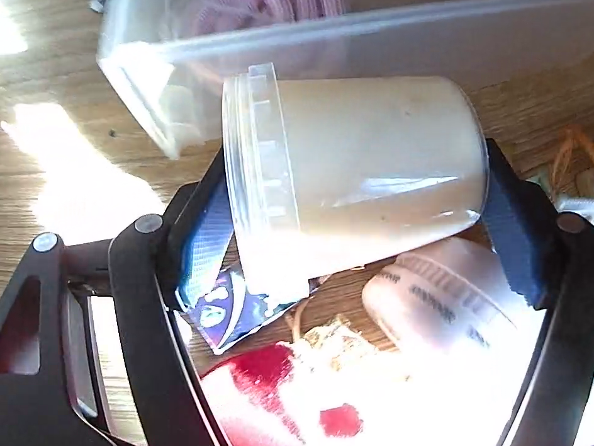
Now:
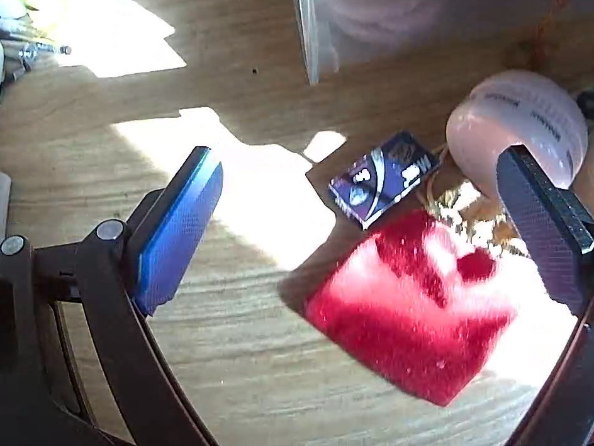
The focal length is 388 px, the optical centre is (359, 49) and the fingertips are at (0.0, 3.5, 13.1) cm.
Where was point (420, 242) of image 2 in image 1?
[276, 388]
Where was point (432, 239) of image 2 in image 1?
[291, 386]
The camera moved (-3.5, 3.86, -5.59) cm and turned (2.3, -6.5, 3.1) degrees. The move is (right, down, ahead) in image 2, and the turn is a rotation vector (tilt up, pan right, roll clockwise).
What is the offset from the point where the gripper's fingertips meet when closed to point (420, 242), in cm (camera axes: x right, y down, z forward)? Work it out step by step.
Match in image 1: (276, 388)
Lens distortion: too large to triangulate
Estimated depth ≈ 15.7 cm
Right of the camera ≈ 2.7 cm
Down from the camera ≈ 8.6 cm
From the fingertips = (right, down, depth) - fingertips = (2.7, 8.6, 15.7) - (0.0, 3.5, 13.1) = (2.7, 5.1, 2.6) cm
Between the fingers? no
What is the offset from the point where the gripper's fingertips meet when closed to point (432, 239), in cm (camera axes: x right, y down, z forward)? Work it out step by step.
Match in image 1: (291, 386)
Lens distortion: too large to triangulate
Estimated depth ≈ 15.8 cm
Right of the camera ≈ 3.3 cm
Down from the camera ≈ 8.6 cm
From the fingertips = (right, down, depth) - fingertips = (3.3, 8.6, 15.8) - (0.0, 3.5, 13.1) = (3.3, 5.1, 2.7) cm
Between the fingers? no
